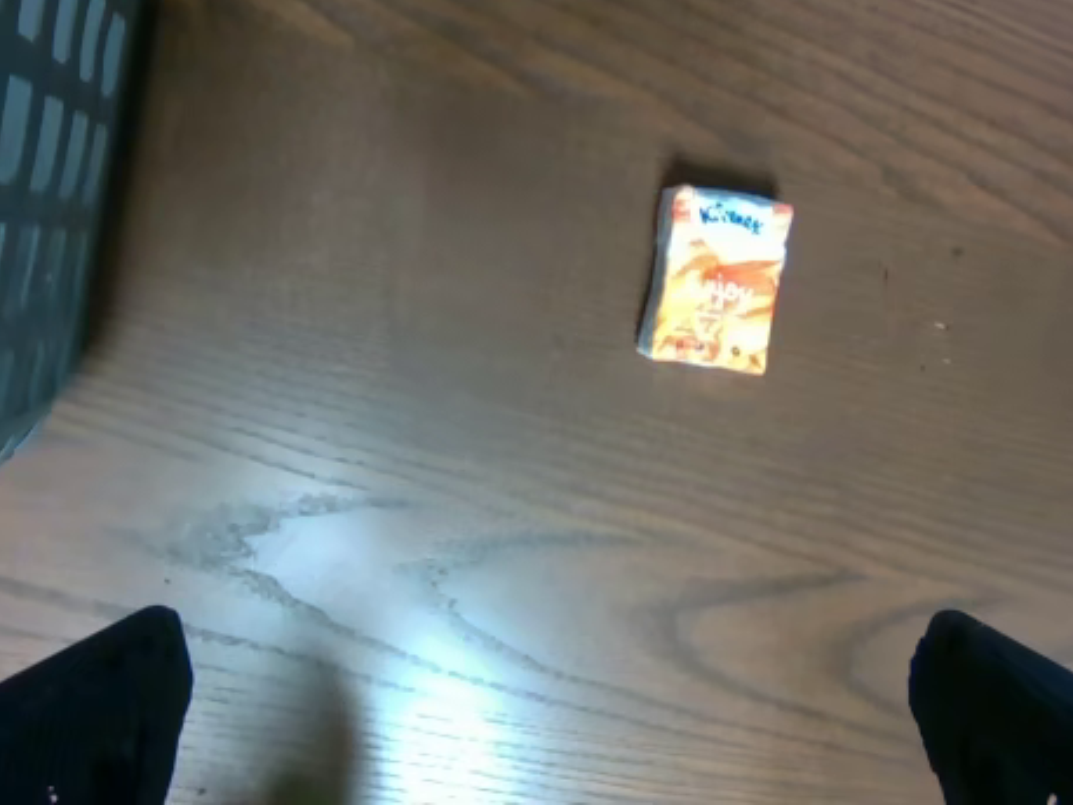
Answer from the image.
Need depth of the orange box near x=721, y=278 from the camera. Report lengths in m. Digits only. 0.312
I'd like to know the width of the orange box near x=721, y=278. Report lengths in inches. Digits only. 2.1
